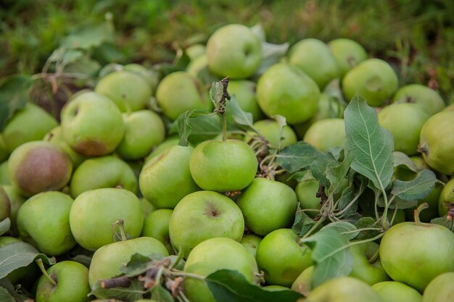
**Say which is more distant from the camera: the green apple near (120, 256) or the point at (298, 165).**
point at (298, 165)

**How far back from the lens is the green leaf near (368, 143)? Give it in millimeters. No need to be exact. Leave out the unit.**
607

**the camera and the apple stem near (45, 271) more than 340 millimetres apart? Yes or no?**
Yes.

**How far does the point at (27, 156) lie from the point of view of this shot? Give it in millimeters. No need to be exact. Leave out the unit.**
716

